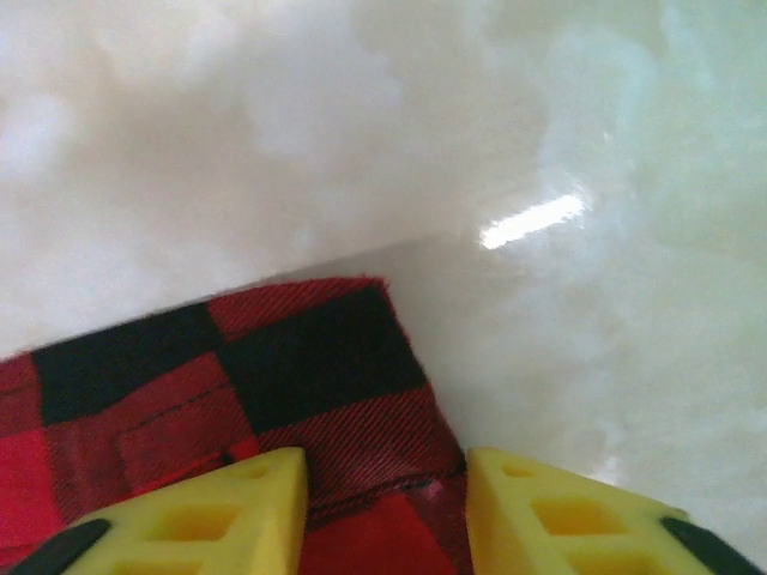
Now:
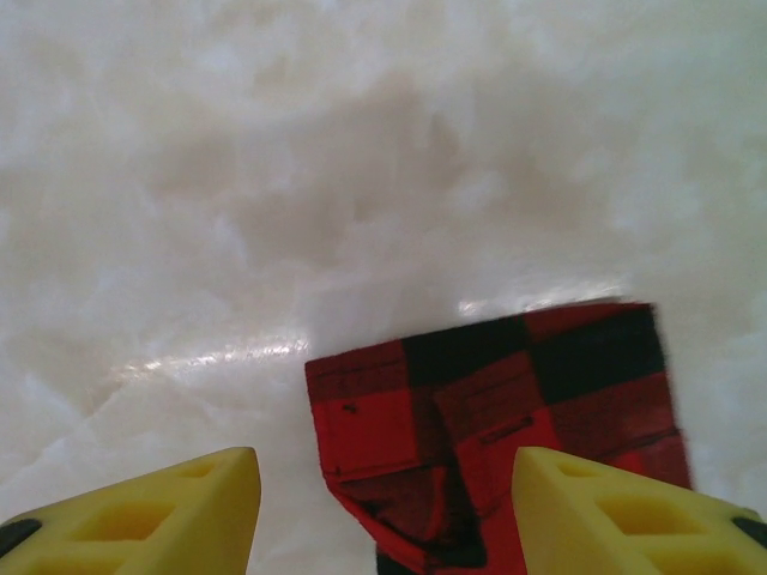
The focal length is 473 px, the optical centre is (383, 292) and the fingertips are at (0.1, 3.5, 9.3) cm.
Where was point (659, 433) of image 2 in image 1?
[425, 474]
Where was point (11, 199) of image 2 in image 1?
out of view
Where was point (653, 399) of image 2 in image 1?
[408, 425]
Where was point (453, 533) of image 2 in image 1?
out of view
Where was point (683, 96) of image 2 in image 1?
out of view
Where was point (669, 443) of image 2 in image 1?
[444, 487]
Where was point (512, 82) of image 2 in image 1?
out of view
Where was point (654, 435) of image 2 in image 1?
[417, 479]
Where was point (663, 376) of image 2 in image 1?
[419, 387]
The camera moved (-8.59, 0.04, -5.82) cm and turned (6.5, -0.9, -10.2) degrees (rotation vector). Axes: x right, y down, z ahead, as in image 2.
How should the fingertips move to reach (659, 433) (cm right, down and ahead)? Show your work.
Match in image 1: (425, 474)
Lens distortion: small
Without the rotation = (425, 474) rotated by (-6.5, 0.9, 10.2) degrees = (395, 544)
Disparity in x = 395 − 659 = -264 px
Pixels from centre = 395 − 383 = 12 px
Depth = (focal length × move right − pixels from centre × move ahead) ÷ disparity = (473 × (-8.59) − 12 × (-5.82)) ÷ (-264) = (-4063.07 − (-69.84)) ÷ (-264) = -3993.23 ÷ (-264) = 15.1 cm
Right of the camera = (x − centre x) × depth ÷ focal length = (659 − 383) × 15.1 ÷ 473 = 8.8 cm
Down from the camera = (y − centre y) × depth ÷ focal length = (433 − 292) × 15.1 ÷ 473 = 4.5 cm
From the fingertips = (right, down, depth) − fingertips = (8.8, 4.5, 15.1) − (0.1, 3.5, 9.3) = (8.7, 1.0, 5.8) cm
Would closing now pinch that exact spot? no
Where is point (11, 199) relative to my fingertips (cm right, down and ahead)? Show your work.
Match in image 1: out of view, so can't triangulate
Depth by eye ≈ 15.7 cm
Right of the camera ≈ -12.5 cm
Down from the camera ≈ -3.1 cm
From the fingertips = (right, down, depth) − fingertips = (-12.5, -3.1, 15.7) − (0.1, 3.5, 9.3) = (-12.6, -6.6, 6.4) cm
Would closing now pinch that exact spot? no
